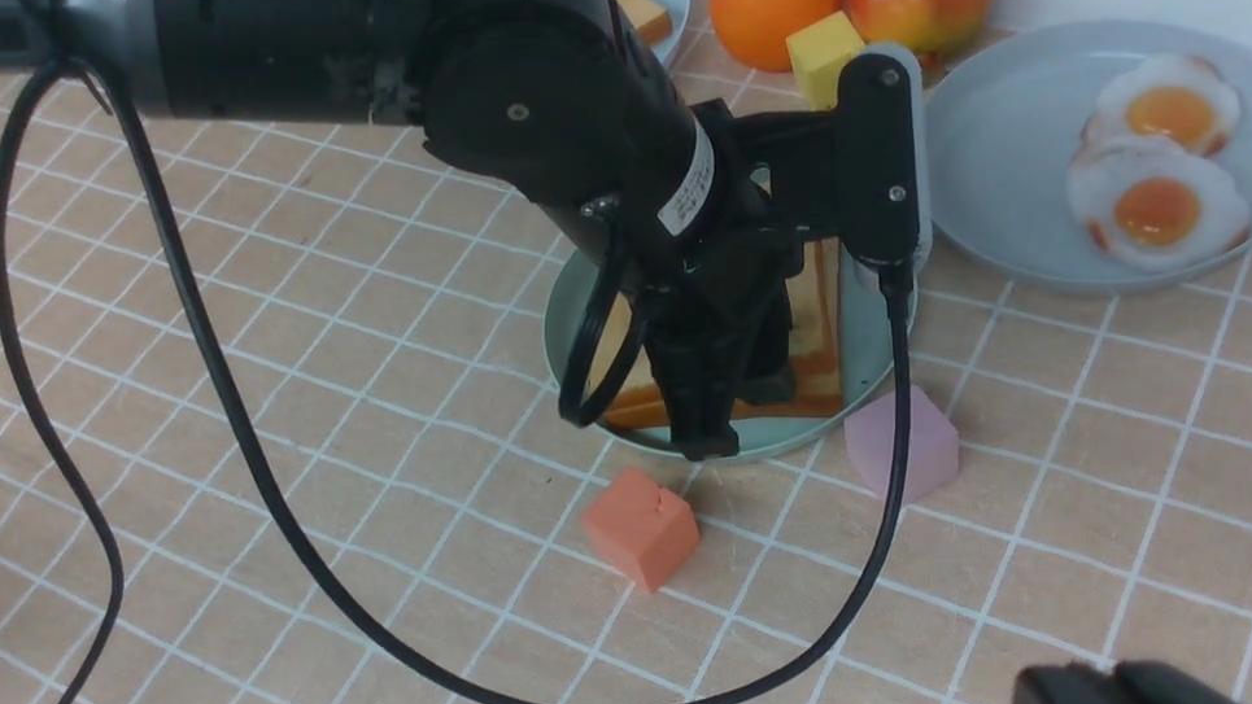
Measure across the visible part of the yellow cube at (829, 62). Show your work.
True size: about 4.0 cm
Edges: (797, 79), (864, 45)
Apparent size = sqrt((864 - 797)^2 + (79 - 45)^2) = 75 px
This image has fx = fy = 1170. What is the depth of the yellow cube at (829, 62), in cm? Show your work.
Depth = focal length * true size / apparent size = 1170 * 4.0 / 75 = 62.4 cm
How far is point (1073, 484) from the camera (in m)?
0.514
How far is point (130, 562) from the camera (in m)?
0.605
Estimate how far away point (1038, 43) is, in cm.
64.6
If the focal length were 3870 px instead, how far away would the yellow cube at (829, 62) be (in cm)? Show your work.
Depth = focal length * true size / apparent size = 3870 * 4.0 / 75 = 206.4 cm
